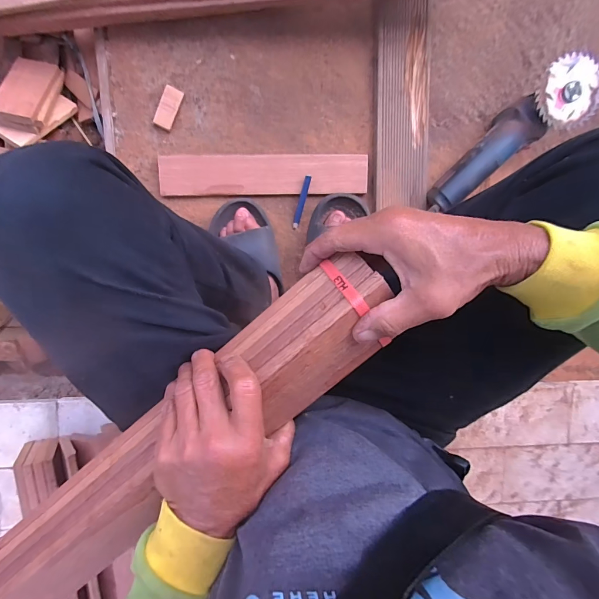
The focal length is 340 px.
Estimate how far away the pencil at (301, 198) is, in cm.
59.3
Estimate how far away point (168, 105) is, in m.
0.56
